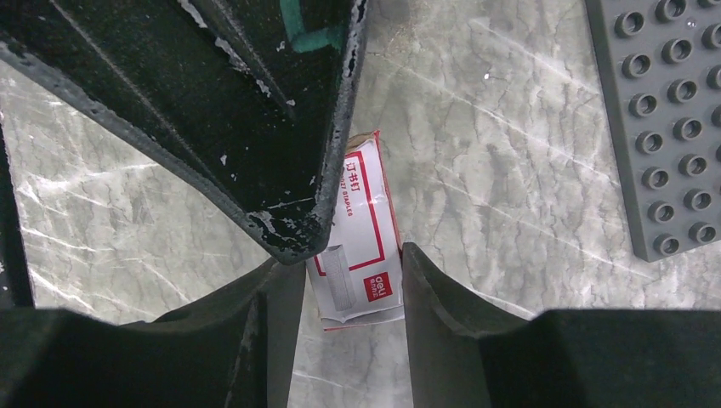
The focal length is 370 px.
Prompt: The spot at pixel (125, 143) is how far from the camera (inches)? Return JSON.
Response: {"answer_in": 6.2}

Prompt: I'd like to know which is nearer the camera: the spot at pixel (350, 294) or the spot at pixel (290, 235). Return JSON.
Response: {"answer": "spot at pixel (290, 235)"}

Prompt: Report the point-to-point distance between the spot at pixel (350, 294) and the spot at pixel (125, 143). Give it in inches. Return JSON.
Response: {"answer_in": 4.6}

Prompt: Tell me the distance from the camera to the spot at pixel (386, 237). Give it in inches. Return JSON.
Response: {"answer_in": 5.5}

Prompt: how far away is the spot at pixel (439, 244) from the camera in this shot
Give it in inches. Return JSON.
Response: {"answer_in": 6.8}

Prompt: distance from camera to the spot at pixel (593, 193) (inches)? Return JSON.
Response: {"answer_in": 6.6}

